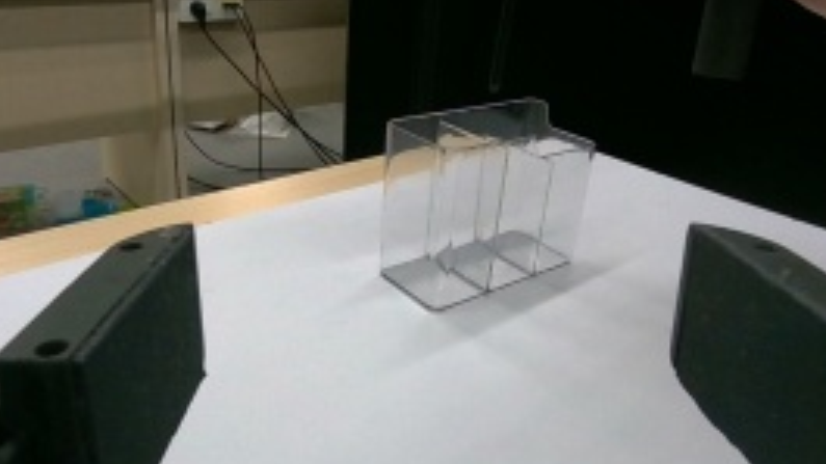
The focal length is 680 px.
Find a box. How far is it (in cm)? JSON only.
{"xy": [484, 200], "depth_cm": 38.7}
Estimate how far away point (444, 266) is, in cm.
38.9
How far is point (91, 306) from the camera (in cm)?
7.4
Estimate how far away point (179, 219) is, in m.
0.537
